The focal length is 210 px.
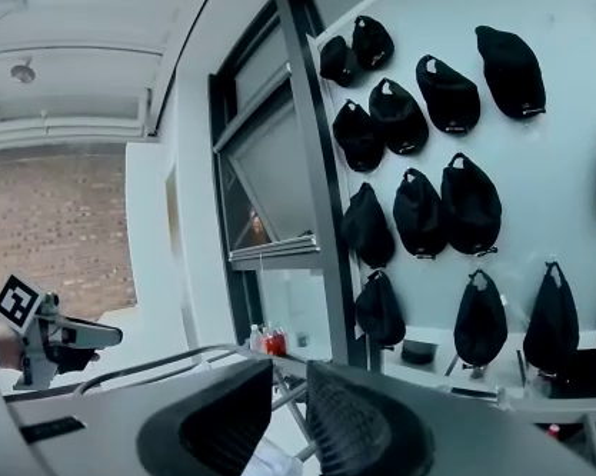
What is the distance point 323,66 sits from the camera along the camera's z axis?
0.694 metres

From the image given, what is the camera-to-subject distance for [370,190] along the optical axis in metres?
0.702

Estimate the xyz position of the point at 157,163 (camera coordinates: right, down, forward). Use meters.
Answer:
(-0.906, -0.502, 1.232)

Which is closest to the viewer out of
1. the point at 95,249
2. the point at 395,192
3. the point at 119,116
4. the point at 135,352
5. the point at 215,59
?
the point at 395,192

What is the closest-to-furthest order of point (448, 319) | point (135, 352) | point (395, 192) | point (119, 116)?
1. point (448, 319)
2. point (395, 192)
3. point (135, 352)
4. point (119, 116)

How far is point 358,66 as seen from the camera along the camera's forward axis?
0.673 m

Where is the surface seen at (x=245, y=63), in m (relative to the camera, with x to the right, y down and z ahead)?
(-0.389, -1.355, 1.410)

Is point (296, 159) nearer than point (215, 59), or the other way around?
point (296, 159)

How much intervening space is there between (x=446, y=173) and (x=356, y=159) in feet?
1.039

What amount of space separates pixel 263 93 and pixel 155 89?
1.590 m

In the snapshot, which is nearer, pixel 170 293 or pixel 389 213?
pixel 389 213

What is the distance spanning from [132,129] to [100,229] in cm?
106.7

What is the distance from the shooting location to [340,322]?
2.346 feet

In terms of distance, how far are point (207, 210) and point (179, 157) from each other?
1.363 feet

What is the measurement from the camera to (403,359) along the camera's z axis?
64.8cm

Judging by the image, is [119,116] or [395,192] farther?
[119,116]

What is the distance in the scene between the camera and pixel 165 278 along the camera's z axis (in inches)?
46.58

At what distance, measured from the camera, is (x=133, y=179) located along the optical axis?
44.15 inches

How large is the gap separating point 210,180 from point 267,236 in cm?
57.4

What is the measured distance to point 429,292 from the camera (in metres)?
0.597

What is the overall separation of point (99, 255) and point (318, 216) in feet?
7.426

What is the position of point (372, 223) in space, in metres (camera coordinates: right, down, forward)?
(0.231, -0.046, 0.658)

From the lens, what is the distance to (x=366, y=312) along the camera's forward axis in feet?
2.238
